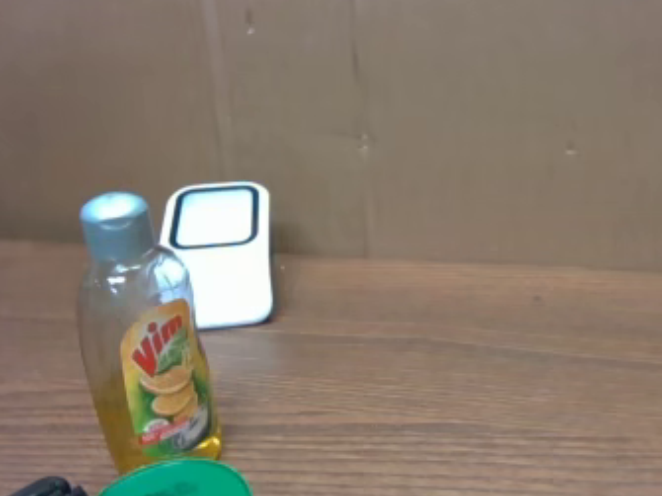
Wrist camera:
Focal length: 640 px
direct distance the spot at pixel (x=589, y=447)–the spot at pixel (x=127, y=151) (metres) ... 0.548
nearer of the spot at pixel (x=297, y=396) and the spot at pixel (x=257, y=295) ... spot at pixel (x=297, y=396)
further back: the spot at pixel (x=410, y=463) or the spot at pixel (x=127, y=151) ... spot at pixel (x=127, y=151)
the spot at pixel (x=425, y=392) depth from viewpoint (metres) ... 0.432
larger camera distance the spot at pixel (x=589, y=447) or the spot at pixel (x=277, y=32) ... spot at pixel (x=277, y=32)
the spot at pixel (x=277, y=32)–the spot at pixel (x=257, y=295) distance (metres) ... 0.247
line length the spot at pixel (x=297, y=396) to the spot at pixel (x=425, y=392) (metres) ... 0.089
